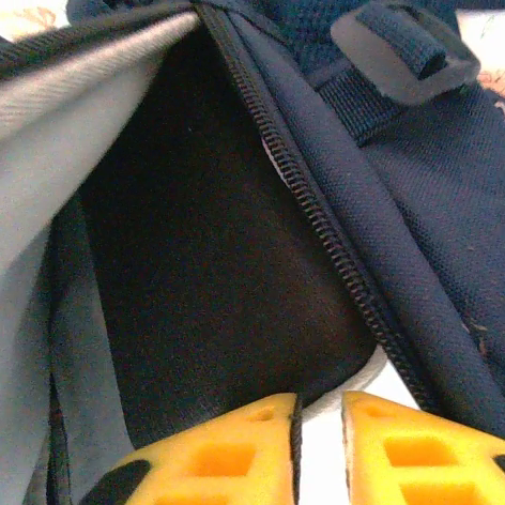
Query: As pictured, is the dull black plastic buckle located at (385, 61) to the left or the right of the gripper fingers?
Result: right
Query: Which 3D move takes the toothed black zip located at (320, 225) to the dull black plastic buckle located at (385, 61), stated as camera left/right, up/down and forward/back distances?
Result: right 1.7 centimeters, up 4.3 centimeters and forward 1.8 centimeters
